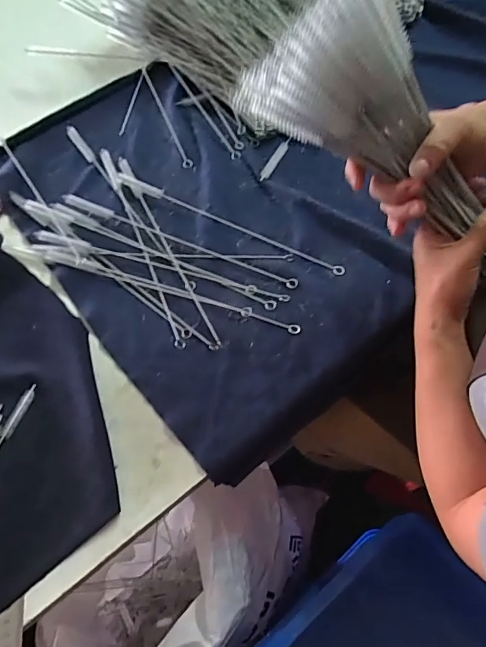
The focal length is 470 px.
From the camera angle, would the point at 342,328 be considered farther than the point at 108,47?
No

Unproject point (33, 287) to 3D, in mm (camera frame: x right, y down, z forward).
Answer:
(-227, -36, 533)

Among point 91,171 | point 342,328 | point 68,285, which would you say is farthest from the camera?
point 91,171

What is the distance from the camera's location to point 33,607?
1.239ft

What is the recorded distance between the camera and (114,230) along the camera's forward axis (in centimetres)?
55.6

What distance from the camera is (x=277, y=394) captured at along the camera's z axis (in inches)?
17.78

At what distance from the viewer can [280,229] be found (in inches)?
21.17

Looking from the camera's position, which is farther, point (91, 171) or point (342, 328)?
point (91, 171)

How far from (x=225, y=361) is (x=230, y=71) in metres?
0.383

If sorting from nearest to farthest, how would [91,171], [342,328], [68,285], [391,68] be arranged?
1. [391,68]
2. [342,328]
3. [68,285]
4. [91,171]

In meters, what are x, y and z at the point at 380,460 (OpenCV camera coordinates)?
(0.171, 0.172, 0.561)

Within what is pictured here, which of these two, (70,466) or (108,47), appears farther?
(108,47)

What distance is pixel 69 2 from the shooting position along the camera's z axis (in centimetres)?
65.8

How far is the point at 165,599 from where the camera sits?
0.747 meters

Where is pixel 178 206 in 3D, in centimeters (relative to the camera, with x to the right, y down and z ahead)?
(-7.3, -13.1, 56.8)

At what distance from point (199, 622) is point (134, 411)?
259 millimetres

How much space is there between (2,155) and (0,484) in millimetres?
410

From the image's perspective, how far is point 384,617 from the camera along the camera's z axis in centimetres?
67.2

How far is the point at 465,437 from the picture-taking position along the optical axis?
376mm

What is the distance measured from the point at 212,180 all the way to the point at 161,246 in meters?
0.104

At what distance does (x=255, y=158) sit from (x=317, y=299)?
206mm

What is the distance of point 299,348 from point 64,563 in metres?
0.288

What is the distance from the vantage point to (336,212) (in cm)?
53.4
